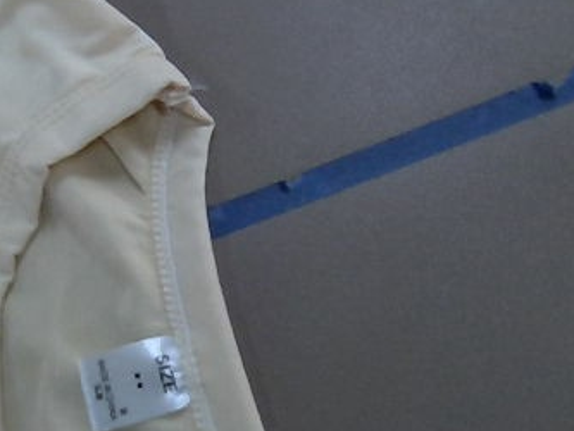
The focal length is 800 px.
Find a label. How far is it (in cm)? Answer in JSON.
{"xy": [133, 385], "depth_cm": 20.4}
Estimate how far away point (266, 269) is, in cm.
21.4
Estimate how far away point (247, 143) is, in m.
0.23
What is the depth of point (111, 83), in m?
0.22
